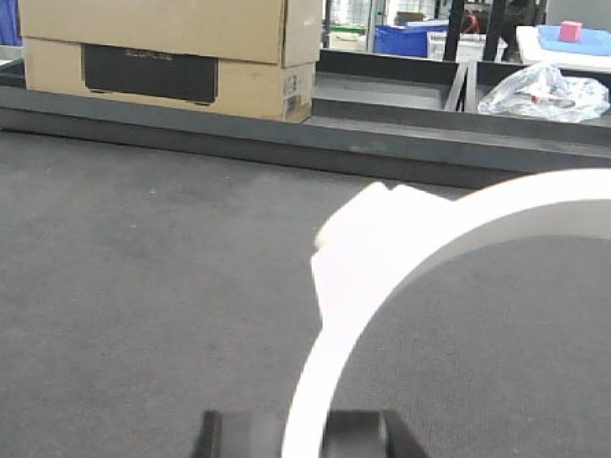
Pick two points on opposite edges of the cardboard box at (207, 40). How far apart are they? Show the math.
Physical span ≈ 50.7 cm
Endpoints: (22, 27), (319, 49)
Span in the image = √((319 − 22)² + (49 − 27)²) = 298 px
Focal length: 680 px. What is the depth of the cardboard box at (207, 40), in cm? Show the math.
Distance from the camera = focal length × physical span ÷ span in the image = 680 × 50.7 ÷ 298 = 115.7 cm
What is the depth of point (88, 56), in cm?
116.6
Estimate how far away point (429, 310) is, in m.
0.783
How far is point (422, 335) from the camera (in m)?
0.739
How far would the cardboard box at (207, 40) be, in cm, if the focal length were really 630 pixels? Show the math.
Distance from the camera = focal length × physical span ÷ span in the image = 630 × 50.7 ÷ 298 = 107.2 cm
